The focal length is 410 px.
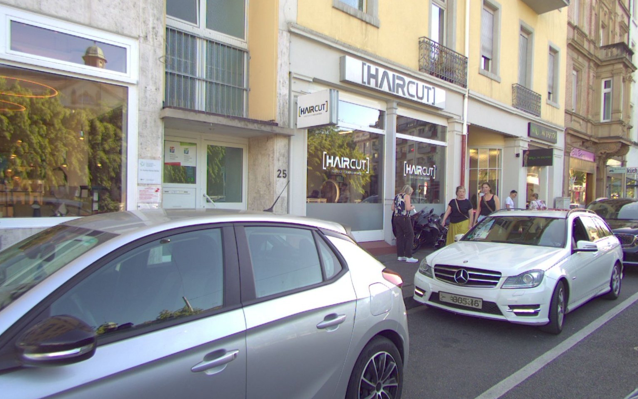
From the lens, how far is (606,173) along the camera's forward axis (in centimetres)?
2339

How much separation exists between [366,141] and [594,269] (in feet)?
18.5

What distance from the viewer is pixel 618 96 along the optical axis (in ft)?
70.3

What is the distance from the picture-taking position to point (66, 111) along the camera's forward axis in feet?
30.7

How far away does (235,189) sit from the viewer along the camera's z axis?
28.4ft

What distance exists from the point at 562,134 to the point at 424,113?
1038 centimetres

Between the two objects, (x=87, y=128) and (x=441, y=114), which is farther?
(x=441, y=114)

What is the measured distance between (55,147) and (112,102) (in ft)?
14.9

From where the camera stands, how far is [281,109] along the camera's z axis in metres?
7.73

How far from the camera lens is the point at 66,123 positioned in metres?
9.42

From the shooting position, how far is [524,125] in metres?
15.6

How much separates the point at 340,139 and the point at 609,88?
15440 millimetres

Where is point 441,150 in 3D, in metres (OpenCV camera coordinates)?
(3.52, -1.38, 12.20)

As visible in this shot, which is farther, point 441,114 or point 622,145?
point 622,145

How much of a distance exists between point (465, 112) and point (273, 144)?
7.18 metres

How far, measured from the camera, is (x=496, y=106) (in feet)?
45.5

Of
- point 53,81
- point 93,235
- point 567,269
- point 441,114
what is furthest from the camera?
point 441,114

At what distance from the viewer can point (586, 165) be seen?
2057 centimetres

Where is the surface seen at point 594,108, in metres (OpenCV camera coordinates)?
(13.97, -4.44, 21.80)

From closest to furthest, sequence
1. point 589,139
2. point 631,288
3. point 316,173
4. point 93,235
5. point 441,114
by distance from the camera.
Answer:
point 93,235
point 631,288
point 441,114
point 316,173
point 589,139

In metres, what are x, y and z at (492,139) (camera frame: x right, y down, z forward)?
(6.37, -2.13, 15.64)

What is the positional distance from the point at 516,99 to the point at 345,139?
6.18 metres

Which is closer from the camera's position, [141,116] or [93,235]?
[93,235]
